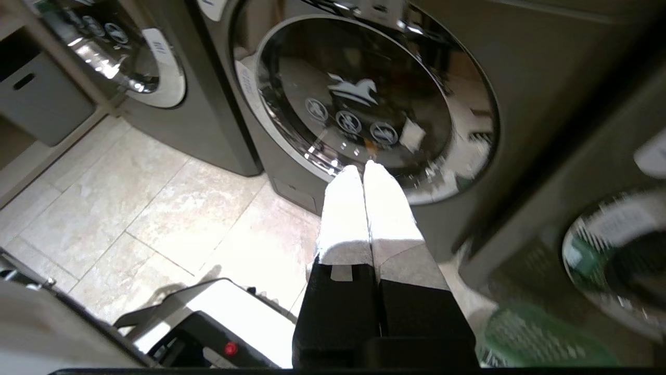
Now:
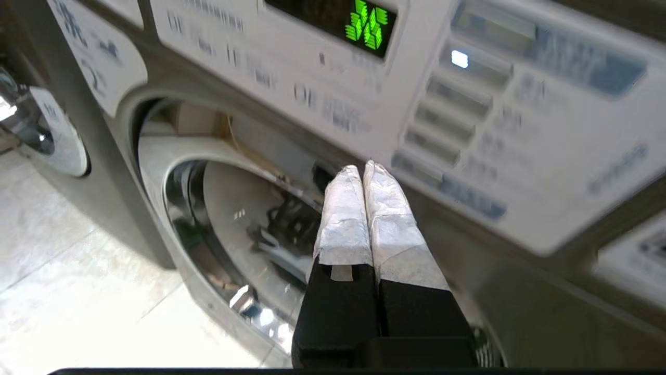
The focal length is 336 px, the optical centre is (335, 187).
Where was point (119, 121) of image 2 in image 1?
[220, 23]
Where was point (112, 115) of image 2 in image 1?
[217, 19]
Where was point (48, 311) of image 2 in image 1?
[176, 218]
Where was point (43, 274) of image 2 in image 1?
[164, 195]
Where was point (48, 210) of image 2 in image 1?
[149, 153]
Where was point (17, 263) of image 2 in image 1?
[143, 191]
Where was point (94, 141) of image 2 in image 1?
[192, 60]
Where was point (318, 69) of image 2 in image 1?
out of view
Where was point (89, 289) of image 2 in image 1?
[198, 200]
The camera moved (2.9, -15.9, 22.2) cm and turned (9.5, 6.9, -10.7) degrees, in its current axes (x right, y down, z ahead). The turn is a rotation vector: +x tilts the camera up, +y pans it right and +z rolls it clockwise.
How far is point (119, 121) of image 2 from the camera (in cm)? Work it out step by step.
In image 1: (220, 23)
Lens distortion: small
Without the rotation = (220, 23) rotated by (-9.5, -6.9, 10.7) degrees = (210, 61)
Shift in x = 210 - 119 = 91 px
Pixels from centre = 210 - 335 = -125 px
Depth = (focal length * move right - pixels from centre * move ahead) / shift = (336 * 2.9 - (-125) * 22.2) / 91 = (974.4 - (-2775)) / 91 = 3749.4 / 91 = 41.2 cm
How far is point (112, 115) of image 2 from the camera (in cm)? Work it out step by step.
In image 1: (217, 19)
Lens distortion: small
Without the rotation = (217, 19) rotated by (-9.5, -6.9, 10.7) degrees = (208, 56)
Shift in x = 208 - 112 = 96 px
Pixels from centre = 208 - 335 = -127 px
Depth = (focal length * move right - pixels from centre * move ahead) / shift = (336 * 2.9 - (-127) * 22.2) / 96 = (974.4 - (-2819.4)) / 96 = 3793.8 / 96 = 39.5 cm
